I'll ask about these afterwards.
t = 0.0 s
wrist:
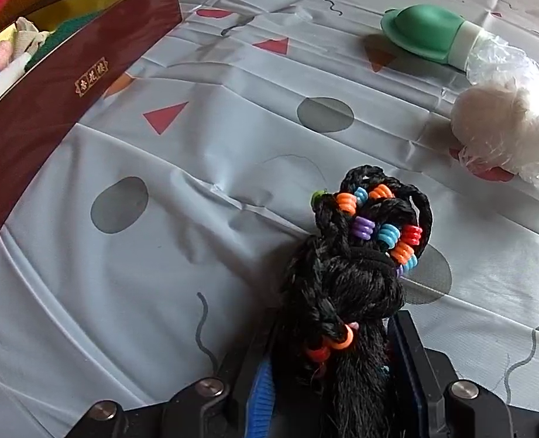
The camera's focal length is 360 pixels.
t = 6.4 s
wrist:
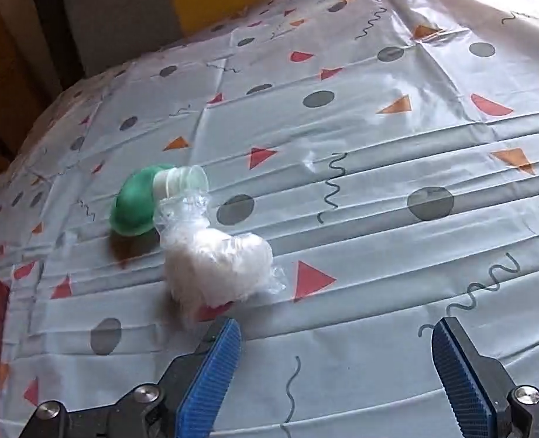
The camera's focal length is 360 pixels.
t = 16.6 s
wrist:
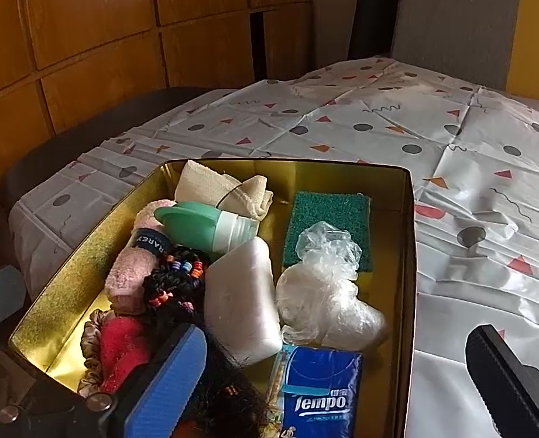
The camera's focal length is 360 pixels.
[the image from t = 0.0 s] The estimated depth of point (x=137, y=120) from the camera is 0.20 meters.
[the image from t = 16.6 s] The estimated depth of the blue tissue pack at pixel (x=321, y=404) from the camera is 0.18 meters.
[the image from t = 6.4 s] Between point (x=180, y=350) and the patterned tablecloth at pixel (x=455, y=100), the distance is 0.28 meters.
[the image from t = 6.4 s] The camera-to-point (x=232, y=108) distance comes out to 0.38 meters.
